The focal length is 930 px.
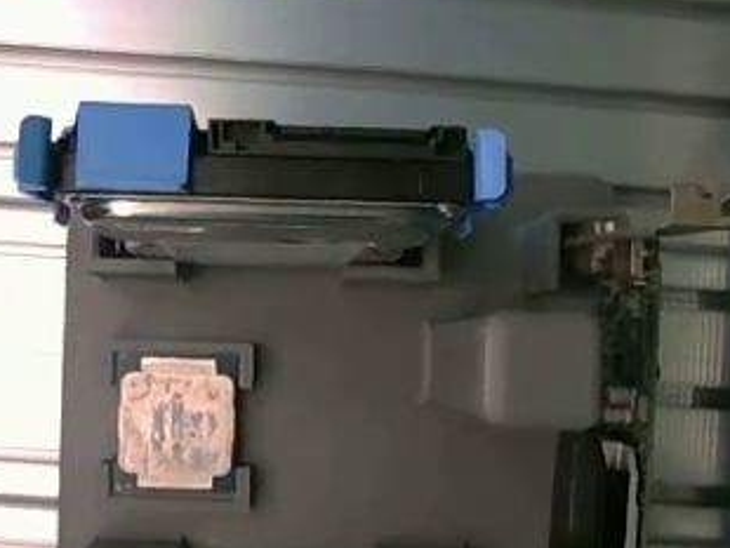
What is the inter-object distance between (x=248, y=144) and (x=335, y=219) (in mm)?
28

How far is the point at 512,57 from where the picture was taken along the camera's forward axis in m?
0.387

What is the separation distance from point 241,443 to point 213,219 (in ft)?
0.500

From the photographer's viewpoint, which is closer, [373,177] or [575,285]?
[373,177]

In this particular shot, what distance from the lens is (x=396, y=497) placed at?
0.361 meters

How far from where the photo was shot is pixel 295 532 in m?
0.356

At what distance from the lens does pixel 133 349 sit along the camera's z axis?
344 mm

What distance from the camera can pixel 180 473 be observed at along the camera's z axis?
0.342 metres

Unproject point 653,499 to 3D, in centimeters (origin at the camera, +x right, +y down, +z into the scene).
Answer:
(11.6, 9.2, 38.1)

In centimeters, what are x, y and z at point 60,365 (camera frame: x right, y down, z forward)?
(-12.1, 3.6, 35.9)

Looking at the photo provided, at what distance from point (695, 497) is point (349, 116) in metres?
0.208

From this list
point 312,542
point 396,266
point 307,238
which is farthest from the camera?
point 312,542

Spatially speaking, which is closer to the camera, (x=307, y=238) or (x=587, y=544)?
(x=307, y=238)

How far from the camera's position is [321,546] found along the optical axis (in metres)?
0.357

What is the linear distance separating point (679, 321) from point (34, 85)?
0.910 ft

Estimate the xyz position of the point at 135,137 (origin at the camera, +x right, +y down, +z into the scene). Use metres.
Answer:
(-0.053, -0.031, 0.212)

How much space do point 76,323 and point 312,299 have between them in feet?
0.305

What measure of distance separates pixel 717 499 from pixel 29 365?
0.925ft

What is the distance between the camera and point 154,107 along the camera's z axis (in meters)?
0.213

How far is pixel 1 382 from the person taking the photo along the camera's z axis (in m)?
0.358

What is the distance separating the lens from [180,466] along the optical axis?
0.342 m

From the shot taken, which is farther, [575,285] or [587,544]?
[575,285]

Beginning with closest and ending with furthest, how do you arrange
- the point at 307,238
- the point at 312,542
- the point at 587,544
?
the point at 307,238 → the point at 587,544 → the point at 312,542
